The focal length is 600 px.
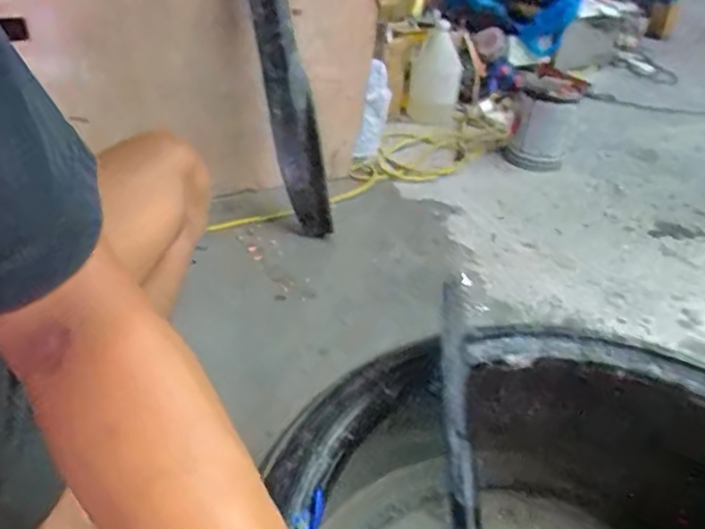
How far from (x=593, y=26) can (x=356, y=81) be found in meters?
1.480

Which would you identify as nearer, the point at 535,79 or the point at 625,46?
the point at 535,79

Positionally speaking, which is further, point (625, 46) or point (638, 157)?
point (625, 46)

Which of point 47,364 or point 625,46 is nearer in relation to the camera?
point 47,364

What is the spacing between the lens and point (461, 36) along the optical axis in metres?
1.916

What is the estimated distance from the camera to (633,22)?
2402mm

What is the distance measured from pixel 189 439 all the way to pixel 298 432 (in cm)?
27.0

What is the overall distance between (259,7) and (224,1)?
0.072 metres

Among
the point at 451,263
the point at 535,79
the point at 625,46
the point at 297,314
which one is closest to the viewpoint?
the point at 297,314

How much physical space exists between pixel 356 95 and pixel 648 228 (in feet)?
2.589

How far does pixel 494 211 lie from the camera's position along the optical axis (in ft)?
4.872

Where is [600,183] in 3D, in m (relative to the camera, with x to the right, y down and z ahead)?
(0.636, -0.208, 1.536)

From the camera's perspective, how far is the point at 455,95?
1.838 meters

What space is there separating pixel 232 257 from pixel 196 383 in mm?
905

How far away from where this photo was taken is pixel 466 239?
1320 mm

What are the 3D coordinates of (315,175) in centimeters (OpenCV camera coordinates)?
(-7.5, -18.3, 123.1)

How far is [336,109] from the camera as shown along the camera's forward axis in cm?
141.0

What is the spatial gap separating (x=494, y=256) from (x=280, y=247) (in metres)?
0.459

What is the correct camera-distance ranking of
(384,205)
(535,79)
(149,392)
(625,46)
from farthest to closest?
1. (625,46)
2. (535,79)
3. (384,205)
4. (149,392)

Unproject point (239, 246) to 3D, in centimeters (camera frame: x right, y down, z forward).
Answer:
(-23.0, -3.7, 121.0)

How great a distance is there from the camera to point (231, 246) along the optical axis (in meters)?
1.204

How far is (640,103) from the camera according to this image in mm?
2498

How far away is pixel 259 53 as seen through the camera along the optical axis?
1.171 meters
